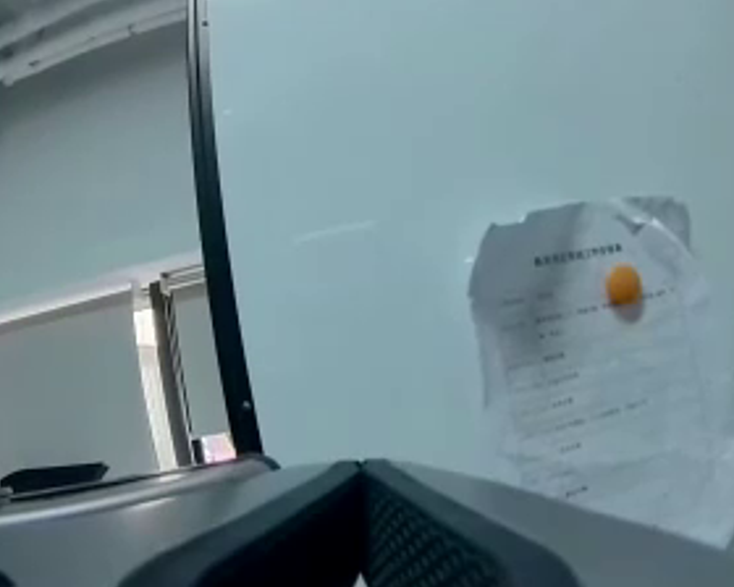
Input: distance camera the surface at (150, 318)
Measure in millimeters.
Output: 1524 millimeters
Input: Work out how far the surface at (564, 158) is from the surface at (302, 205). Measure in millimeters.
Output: 208 millimeters
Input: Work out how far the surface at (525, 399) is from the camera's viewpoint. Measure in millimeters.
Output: 257 millimeters
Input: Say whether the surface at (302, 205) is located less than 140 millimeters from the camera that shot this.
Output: nope
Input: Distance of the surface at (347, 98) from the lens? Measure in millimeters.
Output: 296 millimeters
